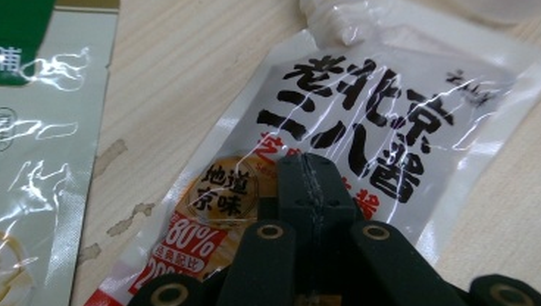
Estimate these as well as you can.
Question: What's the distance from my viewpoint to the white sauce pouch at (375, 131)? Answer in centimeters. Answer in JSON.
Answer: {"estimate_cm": 10.4}

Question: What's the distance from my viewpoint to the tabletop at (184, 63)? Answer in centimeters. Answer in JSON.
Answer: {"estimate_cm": 13.1}

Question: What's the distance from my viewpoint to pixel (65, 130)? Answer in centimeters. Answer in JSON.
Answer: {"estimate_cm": 12.3}

